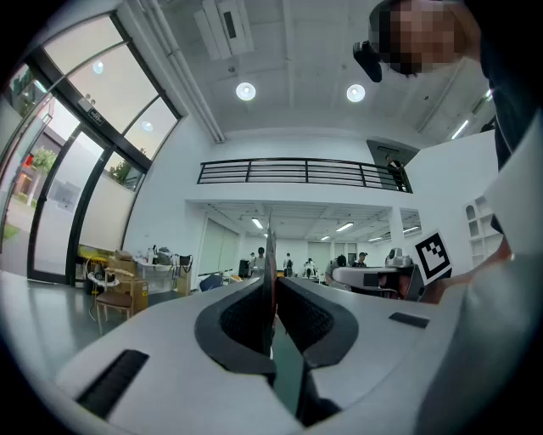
Give the 3D distance separating the spot at 180,264 and the spot at 186,117. Report lengths in m.
Answer:
4.26 m.
How long would a straight line from the spot at 232,163 to the spot at 226,223 be? Report lengths in m.
Answer:
3.54 m.
More than 10 m between the camera and the spot at 214,139? Return a boolean.
Answer:
False
Camera-to-spot at 232,163 range? Report lengths in m.
Answer:
4.02 m.
Which is nearer in depth, the spot at 180,264 or the spot at 265,180?
Answer:
The spot at 180,264.
Give an estimate of the distance between the spot at 163,142 and the spot at 265,180. Report lengths in m.
Answer:
3.17 m.
Need depth of the spot at 163,142 from the camera. Report lengths in m.
Answer:
2.64 m.
